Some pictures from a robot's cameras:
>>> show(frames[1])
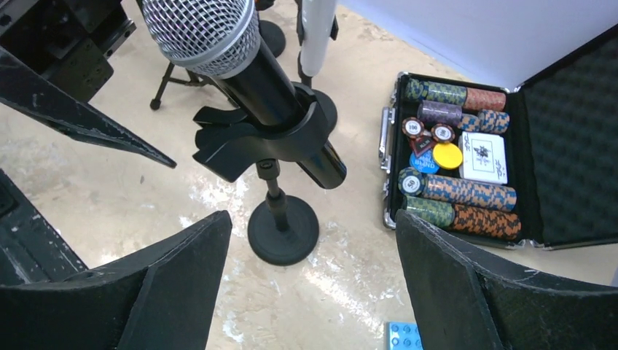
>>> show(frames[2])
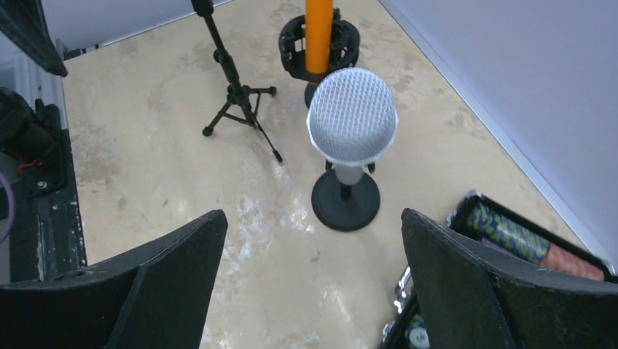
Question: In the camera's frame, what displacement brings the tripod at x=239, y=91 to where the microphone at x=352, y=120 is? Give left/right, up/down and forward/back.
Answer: right: 5.3 inches, down: 4.2 inches and back: 13.3 inches

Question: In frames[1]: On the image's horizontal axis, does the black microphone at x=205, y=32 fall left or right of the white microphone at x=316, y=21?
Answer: left

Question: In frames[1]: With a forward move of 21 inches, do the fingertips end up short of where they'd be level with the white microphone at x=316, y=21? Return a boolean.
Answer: false

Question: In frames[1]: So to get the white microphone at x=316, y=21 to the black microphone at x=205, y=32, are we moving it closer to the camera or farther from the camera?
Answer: closer

